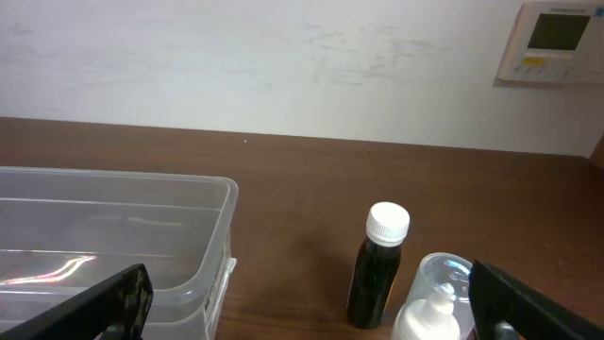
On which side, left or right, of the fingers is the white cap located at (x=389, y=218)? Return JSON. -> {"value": "right"}
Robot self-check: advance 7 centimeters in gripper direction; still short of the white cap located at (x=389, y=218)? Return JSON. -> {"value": true}
